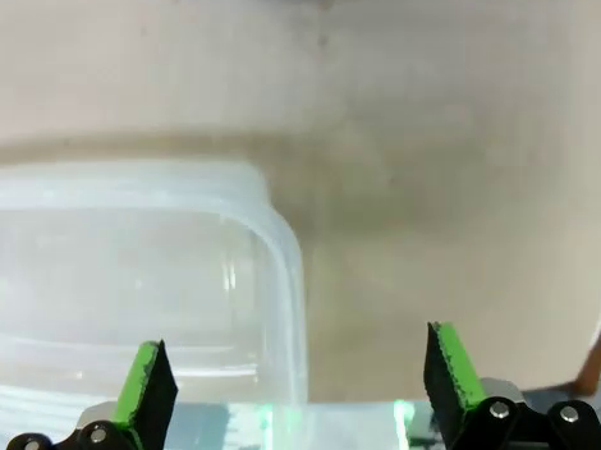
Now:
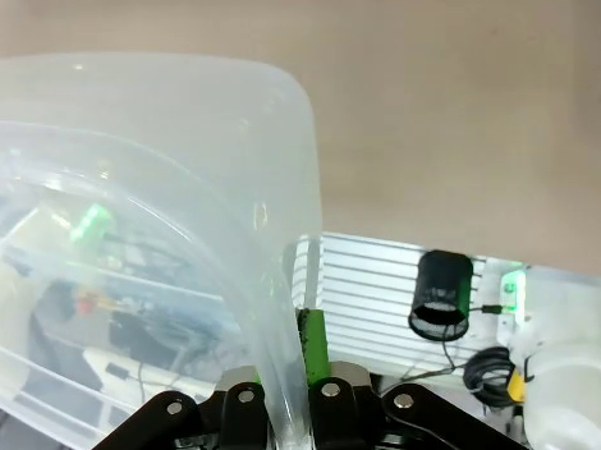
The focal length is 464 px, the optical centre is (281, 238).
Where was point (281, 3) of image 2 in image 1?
out of view
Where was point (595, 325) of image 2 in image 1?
out of view
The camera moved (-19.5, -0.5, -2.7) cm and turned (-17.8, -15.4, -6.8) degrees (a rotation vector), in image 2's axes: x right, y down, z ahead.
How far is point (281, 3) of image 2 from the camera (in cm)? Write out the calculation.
In image 1: out of view, so can't triangulate
Depth ≈ 31.0 cm
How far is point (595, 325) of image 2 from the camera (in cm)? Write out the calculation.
In image 1: out of view, so can't triangulate
Depth ≈ 45.0 cm
